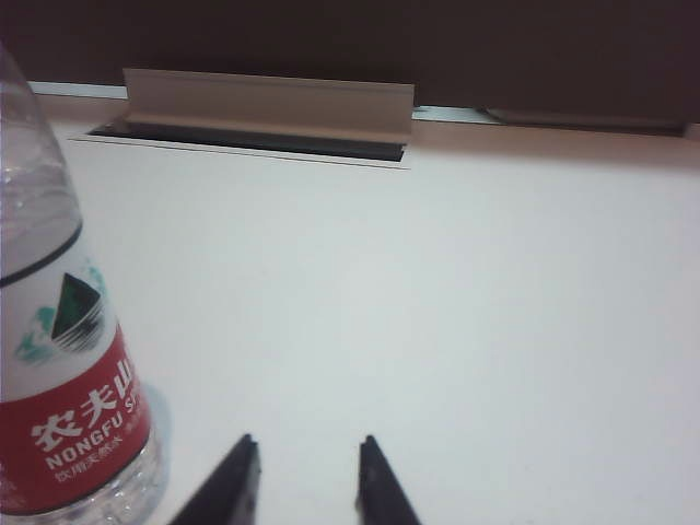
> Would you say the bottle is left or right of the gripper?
left
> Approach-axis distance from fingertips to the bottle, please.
approximately 4.7cm
